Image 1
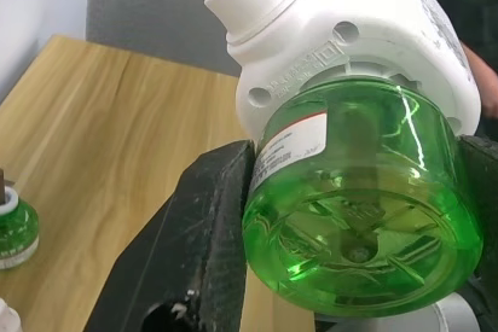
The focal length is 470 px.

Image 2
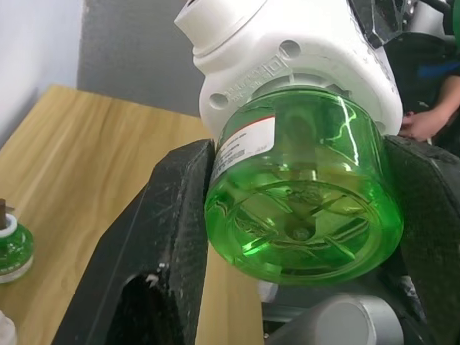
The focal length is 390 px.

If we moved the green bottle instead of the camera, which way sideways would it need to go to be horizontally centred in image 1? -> left
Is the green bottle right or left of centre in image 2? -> right
